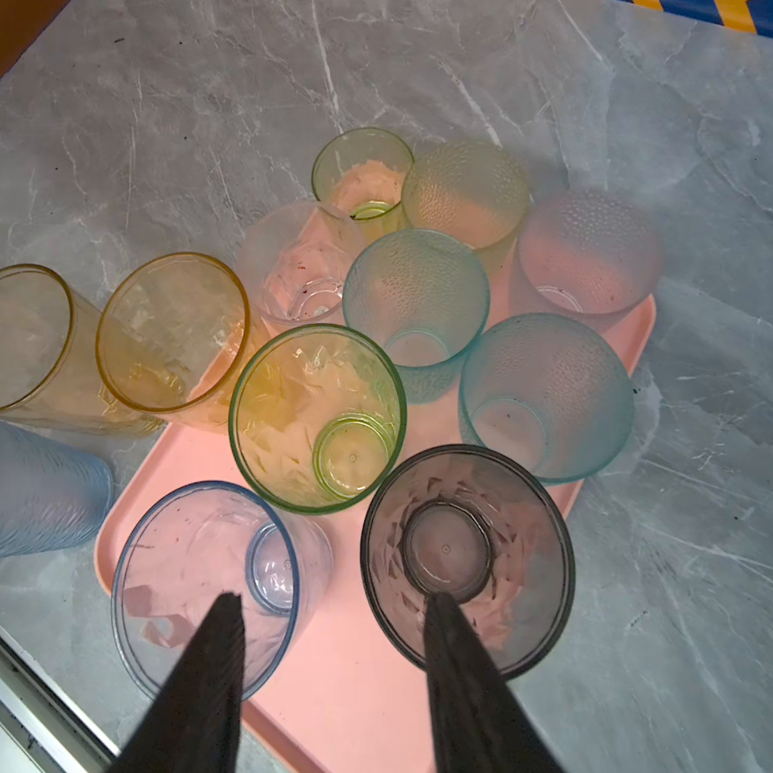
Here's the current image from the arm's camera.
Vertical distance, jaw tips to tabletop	25.0 centimeters
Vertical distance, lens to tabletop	35.5 centimeters
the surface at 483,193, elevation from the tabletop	10.1 centimeters
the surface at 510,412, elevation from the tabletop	11.8 centimeters
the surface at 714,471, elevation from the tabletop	0.0 centimeters
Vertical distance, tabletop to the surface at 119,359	13.8 centimeters
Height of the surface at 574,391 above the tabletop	11.8 centimeters
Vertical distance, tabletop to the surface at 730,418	0.0 centimeters
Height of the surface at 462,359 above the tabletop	11.9 centimeters
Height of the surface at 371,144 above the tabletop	7.4 centimeters
